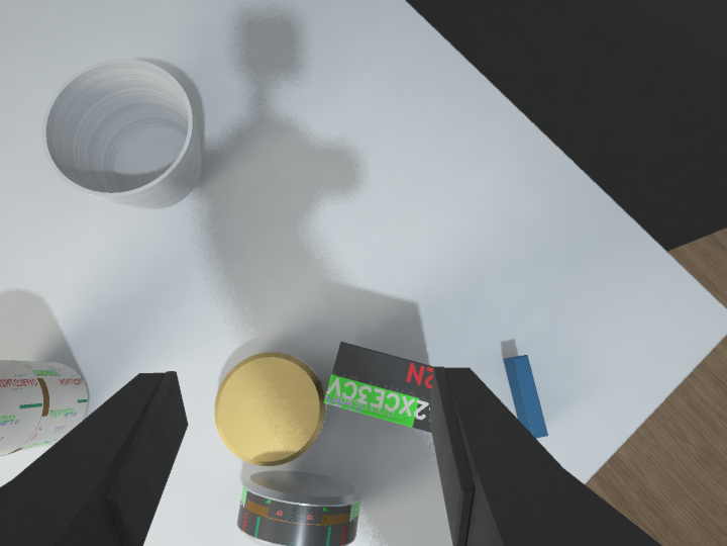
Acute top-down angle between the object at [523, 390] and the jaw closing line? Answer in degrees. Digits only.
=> 80
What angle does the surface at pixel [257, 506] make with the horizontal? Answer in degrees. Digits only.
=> 37
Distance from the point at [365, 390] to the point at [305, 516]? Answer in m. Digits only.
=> 0.094
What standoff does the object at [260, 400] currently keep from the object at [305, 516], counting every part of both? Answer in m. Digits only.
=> 0.005
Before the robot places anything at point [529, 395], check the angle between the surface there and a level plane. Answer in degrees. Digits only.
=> 1
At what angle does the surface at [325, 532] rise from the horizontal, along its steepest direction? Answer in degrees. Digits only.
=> 30
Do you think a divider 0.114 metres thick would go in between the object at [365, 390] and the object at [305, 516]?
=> No.
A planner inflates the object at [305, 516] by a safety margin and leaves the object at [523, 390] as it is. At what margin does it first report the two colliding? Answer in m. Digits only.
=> 0.138
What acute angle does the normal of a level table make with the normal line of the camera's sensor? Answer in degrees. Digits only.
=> 11
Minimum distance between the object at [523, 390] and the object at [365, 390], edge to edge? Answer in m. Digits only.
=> 0.062
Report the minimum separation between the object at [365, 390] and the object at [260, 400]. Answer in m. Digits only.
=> 0.005
